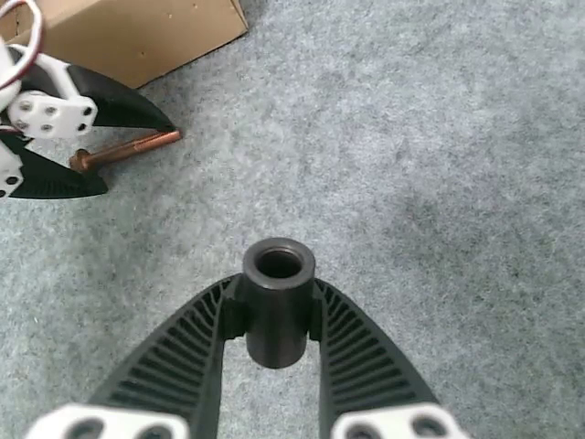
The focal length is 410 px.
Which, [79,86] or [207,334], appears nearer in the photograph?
[207,334]

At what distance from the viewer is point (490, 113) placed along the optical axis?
219mm

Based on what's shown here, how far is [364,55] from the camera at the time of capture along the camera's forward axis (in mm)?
250

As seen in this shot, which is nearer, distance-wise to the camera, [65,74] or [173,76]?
[65,74]

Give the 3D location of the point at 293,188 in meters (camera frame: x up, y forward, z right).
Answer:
(0.018, 0.237, -0.004)

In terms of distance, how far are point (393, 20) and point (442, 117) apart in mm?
74

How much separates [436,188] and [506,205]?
0.111 ft

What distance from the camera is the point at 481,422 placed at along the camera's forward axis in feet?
0.589

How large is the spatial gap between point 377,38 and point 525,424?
0.711 feet

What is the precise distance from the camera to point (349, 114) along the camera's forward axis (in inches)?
9.50

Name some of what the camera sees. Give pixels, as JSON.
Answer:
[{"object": "black sleeve", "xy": [276, 275]}]

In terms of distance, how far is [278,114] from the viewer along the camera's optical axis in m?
0.255

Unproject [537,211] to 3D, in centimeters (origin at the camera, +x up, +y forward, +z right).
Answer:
(0.4, 19.9, 11.3)

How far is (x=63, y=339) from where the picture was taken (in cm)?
24.9

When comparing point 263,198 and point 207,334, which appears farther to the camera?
point 263,198

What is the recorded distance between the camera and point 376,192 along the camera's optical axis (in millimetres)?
223

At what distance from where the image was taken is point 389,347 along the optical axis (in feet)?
0.317

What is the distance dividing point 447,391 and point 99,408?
0.519ft
